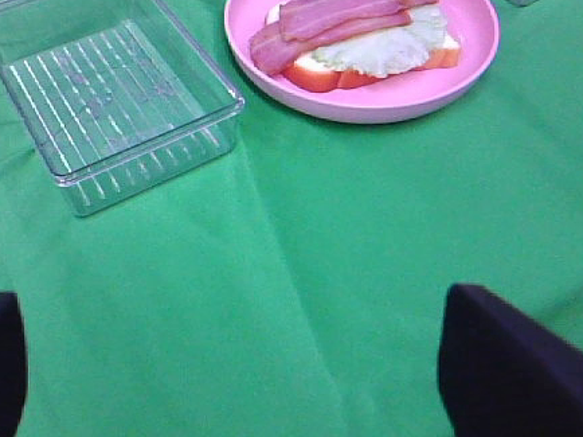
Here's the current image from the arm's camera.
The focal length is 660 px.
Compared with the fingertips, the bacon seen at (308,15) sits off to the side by 6.7 centimeters to the right.
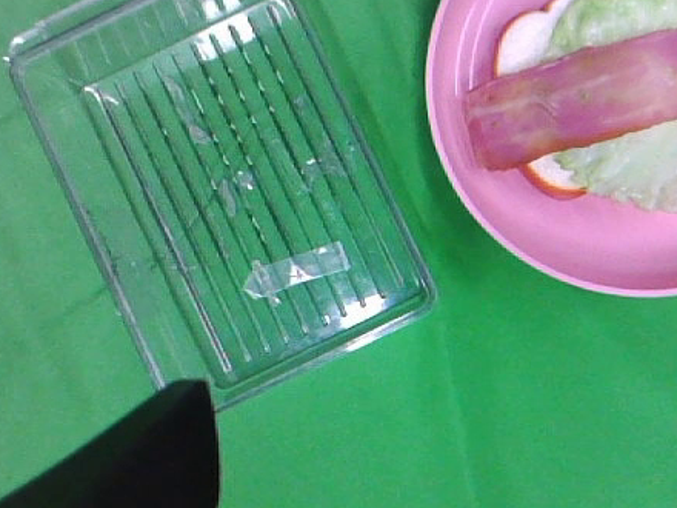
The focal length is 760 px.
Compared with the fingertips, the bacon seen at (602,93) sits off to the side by 7.4 centimeters to the right.
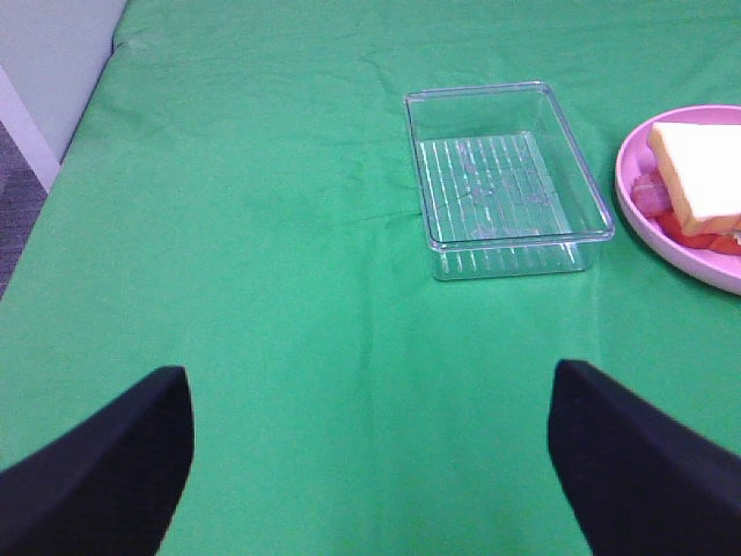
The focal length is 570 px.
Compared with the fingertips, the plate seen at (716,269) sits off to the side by 25.2 centimeters to the right.
